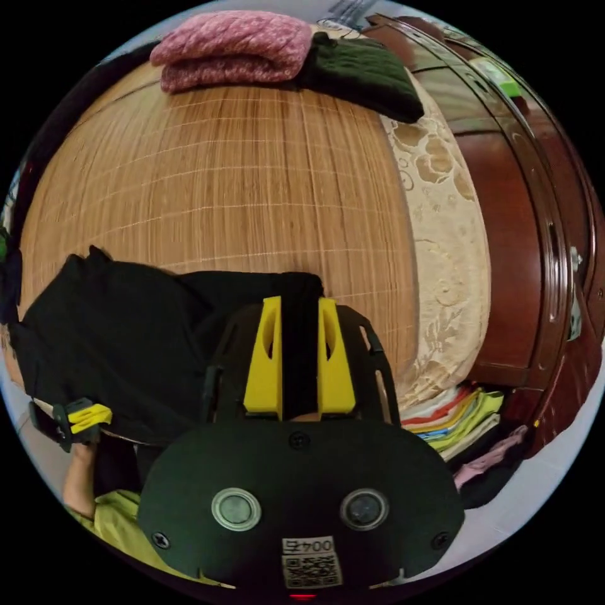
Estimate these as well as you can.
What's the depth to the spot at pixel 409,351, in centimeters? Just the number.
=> 14.7
